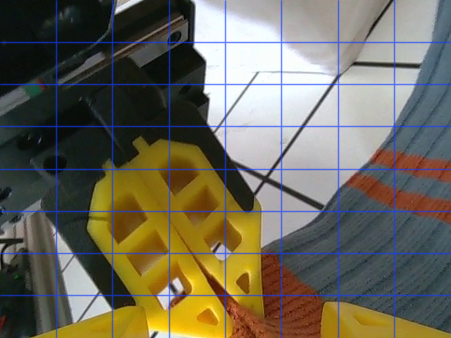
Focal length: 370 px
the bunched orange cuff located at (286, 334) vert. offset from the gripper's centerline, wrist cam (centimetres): down: 1.2
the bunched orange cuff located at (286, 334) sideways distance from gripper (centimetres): right: 1.5
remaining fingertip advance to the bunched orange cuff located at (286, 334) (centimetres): 0.7
